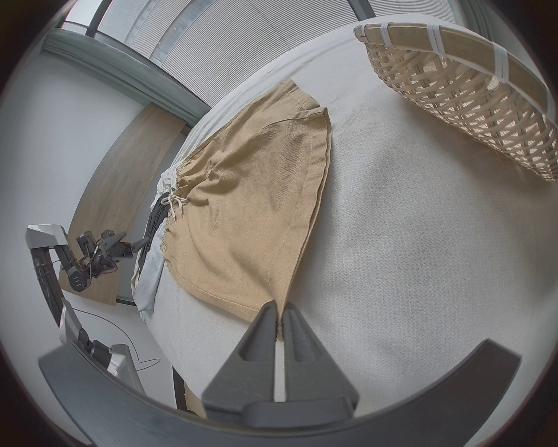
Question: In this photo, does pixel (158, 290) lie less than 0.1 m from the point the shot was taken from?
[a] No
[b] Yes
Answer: [a]

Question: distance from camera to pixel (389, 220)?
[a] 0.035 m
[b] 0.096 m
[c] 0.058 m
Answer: [b]

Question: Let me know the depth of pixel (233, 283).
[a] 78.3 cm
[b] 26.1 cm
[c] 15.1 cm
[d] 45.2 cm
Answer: [c]

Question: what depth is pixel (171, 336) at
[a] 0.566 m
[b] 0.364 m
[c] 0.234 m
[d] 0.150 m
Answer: [c]

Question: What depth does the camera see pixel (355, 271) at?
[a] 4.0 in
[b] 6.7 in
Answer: [a]

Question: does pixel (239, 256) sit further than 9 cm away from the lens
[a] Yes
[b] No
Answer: [a]

